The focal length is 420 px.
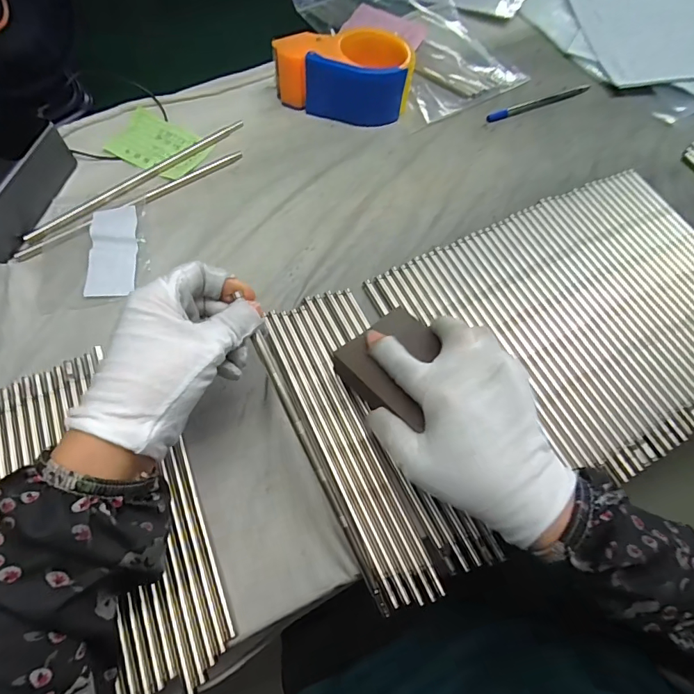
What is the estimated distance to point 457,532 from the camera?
0.969ft

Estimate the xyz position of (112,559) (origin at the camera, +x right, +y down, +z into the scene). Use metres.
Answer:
(-0.109, 0.098, 0.197)

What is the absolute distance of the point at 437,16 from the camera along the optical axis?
53.9cm

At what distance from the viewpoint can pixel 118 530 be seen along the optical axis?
0.652ft

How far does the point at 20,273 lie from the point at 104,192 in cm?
10.8

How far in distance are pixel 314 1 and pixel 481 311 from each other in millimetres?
475

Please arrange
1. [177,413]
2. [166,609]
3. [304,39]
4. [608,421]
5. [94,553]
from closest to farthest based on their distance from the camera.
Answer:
[94,553]
[177,413]
[166,609]
[608,421]
[304,39]

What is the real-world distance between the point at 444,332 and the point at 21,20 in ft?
1.599

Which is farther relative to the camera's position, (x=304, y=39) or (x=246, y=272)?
(x=304, y=39)

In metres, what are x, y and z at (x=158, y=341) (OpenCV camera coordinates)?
(-0.097, -0.003, 0.217)

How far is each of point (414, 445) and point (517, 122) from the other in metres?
0.418

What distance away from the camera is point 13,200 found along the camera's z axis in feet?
1.264

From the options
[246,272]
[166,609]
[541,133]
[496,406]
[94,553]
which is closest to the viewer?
[94,553]

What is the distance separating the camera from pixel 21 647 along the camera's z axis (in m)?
0.178

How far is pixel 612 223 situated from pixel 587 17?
0.342 metres

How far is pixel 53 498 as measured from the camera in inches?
7.36

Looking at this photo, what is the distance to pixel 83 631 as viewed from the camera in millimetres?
197

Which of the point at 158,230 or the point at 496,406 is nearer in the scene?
the point at 496,406

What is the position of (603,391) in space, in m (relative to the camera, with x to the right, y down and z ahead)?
(0.209, 0.036, 0.346)

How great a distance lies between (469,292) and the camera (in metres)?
0.378

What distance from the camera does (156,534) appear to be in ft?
0.716

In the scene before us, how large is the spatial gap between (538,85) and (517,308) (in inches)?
12.86

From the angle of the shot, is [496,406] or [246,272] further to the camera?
[246,272]
